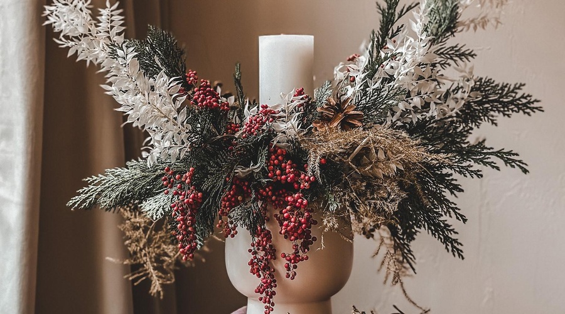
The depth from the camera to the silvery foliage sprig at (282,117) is 1.03 metres.
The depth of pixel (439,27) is 0.98 metres.
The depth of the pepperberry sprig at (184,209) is 1.01 metres.
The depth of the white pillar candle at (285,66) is 1.09 metres.
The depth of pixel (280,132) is 1.01 metres.
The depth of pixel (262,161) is 1.00 metres.
